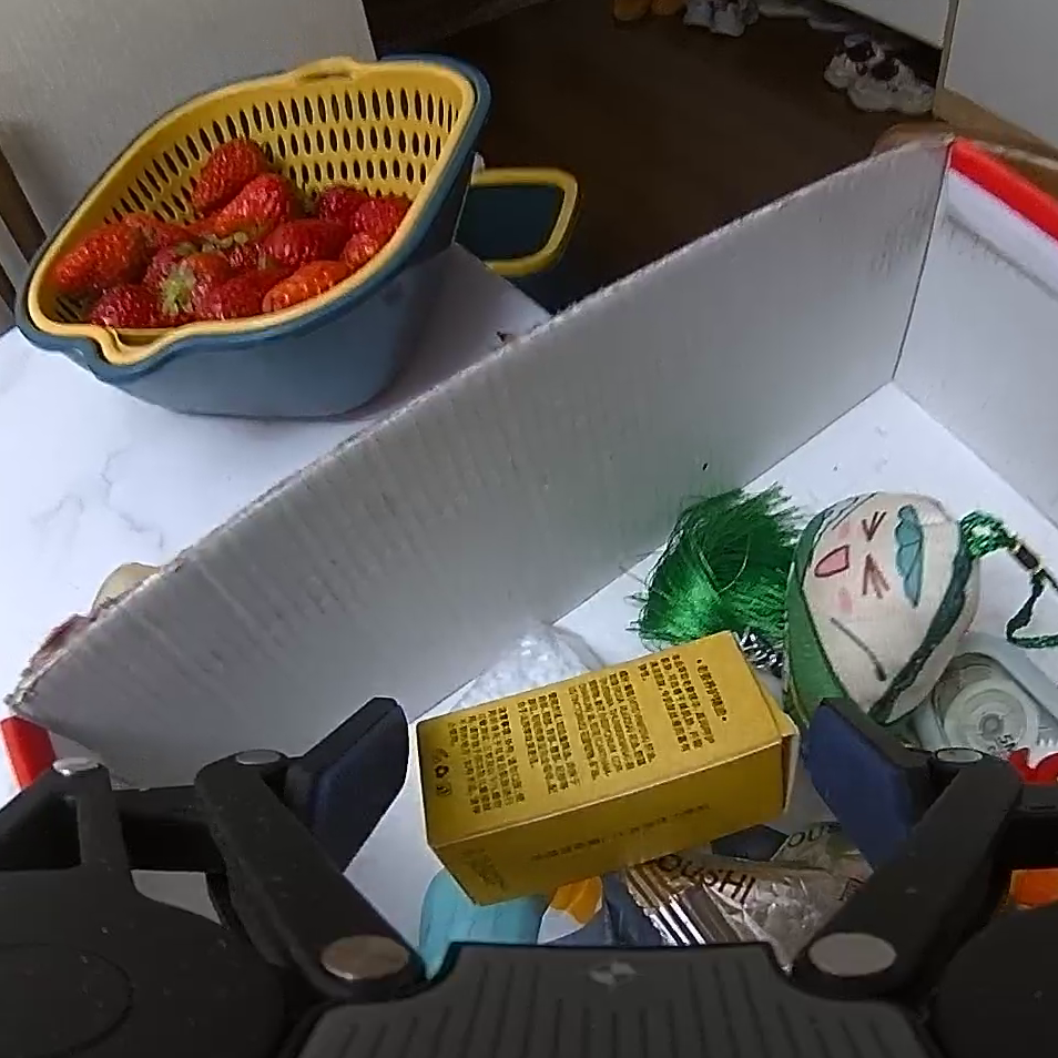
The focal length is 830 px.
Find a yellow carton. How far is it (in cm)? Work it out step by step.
Position in the image: (548, 789)
Endpoints: (426, 824), (789, 717)
Size in the image = √((789 − 426)² + (824 − 717)²) = 378 px
Real size ≈ 7.1 cm
Distance from the camera = focal length × real size / size in the image = 830 × 7.1 / 378 = 15.6 cm
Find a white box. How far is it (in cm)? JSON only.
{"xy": [787, 347], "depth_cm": 22.9}
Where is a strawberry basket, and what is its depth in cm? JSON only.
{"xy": [387, 128], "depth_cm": 32.5}
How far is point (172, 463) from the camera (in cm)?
29.8
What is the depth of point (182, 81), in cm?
87.8
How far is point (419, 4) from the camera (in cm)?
214.3
